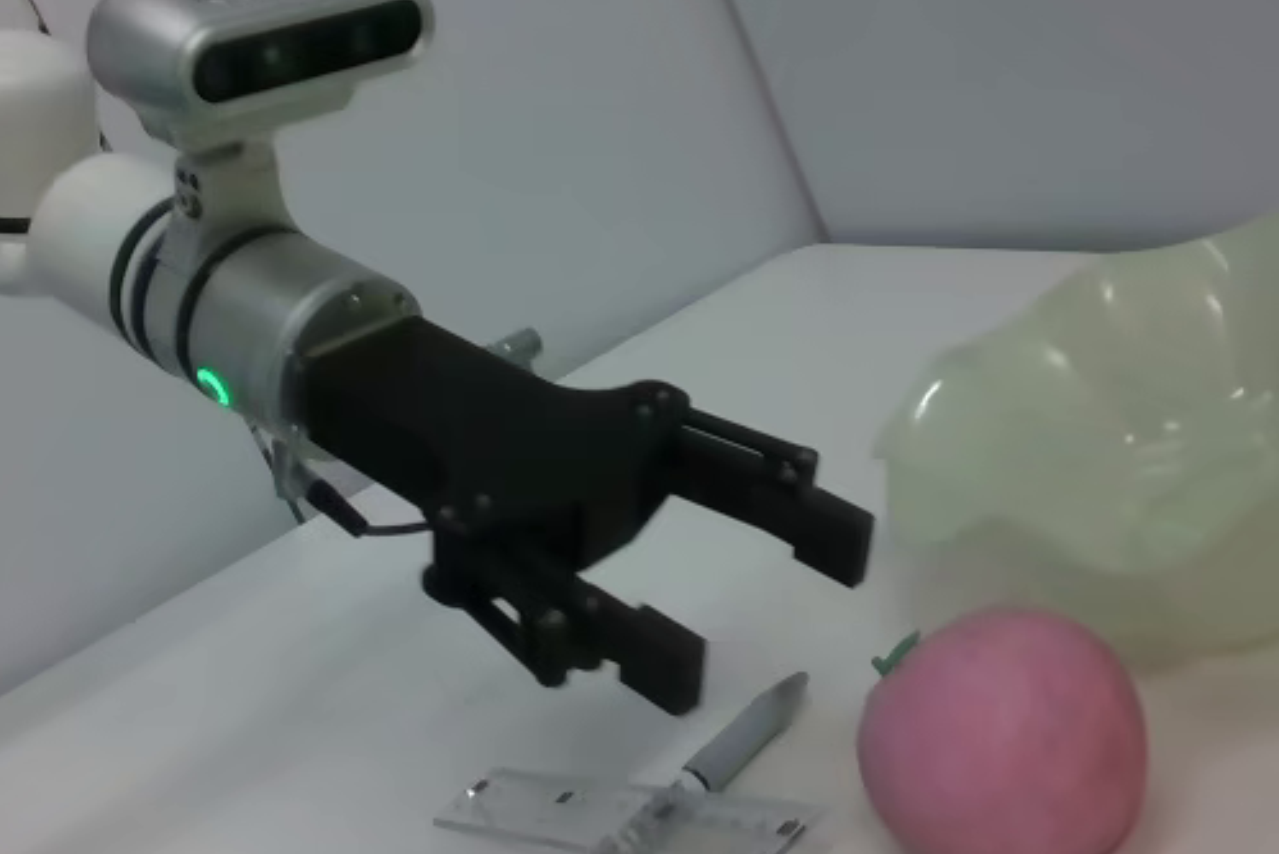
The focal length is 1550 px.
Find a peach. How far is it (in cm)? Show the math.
Pixel: (1000, 752)
Edge pixels: (870, 799), (1142, 700)
Size in pixels = sqrt((1142 - 870)**2 + (799 - 700)**2) = 289 px
Physical size ~ 6.6 cm
Distance = focal length * physical size / size in pixels = 1550 * 6.6 / 289 = 35.4 cm
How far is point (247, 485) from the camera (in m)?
0.895
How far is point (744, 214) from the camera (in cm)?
96.4
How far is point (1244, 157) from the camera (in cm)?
65.4
